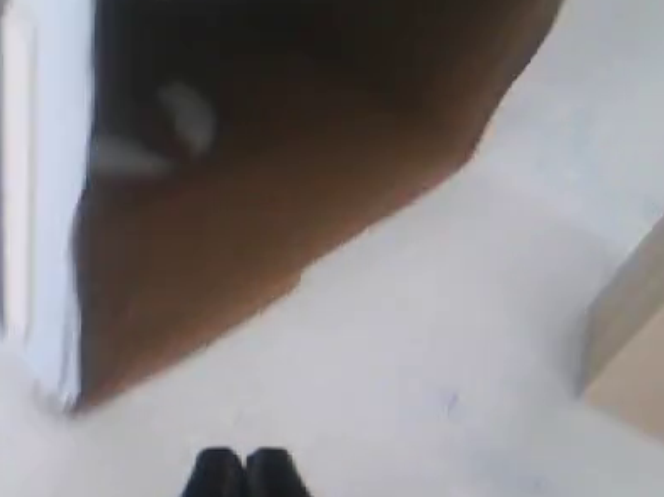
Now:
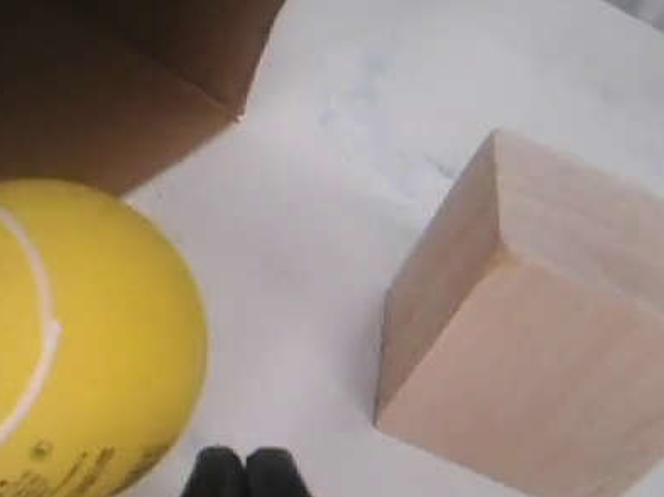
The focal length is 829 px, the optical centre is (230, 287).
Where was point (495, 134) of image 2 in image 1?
out of view
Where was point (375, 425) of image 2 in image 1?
[579, 399]
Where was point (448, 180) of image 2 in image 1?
[651, 214]
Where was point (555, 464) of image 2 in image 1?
out of view
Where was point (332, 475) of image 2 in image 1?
[540, 436]
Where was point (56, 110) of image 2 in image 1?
[336, 156]
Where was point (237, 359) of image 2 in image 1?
[470, 348]
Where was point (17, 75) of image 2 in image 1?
[307, 128]
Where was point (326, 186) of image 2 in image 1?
[542, 218]
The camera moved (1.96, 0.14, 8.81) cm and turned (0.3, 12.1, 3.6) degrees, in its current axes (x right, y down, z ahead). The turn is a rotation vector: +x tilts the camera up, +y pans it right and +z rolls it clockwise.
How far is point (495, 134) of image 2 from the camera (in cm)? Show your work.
Match in image 1: out of view, so can't triangulate
Depth ≈ 20.8 cm
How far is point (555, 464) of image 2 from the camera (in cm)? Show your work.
Match in image 1: out of view, so can't triangulate
Depth ≈ 19.4 cm
